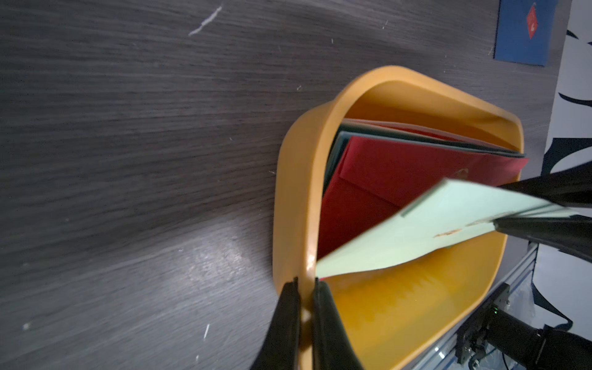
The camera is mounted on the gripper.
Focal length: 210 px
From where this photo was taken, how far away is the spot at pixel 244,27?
about 11.7 centimetres
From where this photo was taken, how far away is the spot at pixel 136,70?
about 9.7 centimetres
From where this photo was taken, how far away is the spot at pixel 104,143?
about 9.5 centimetres
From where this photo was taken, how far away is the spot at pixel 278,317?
about 7.2 centimetres
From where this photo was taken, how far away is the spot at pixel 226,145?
about 12.2 centimetres
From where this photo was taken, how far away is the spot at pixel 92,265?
about 10.0 centimetres
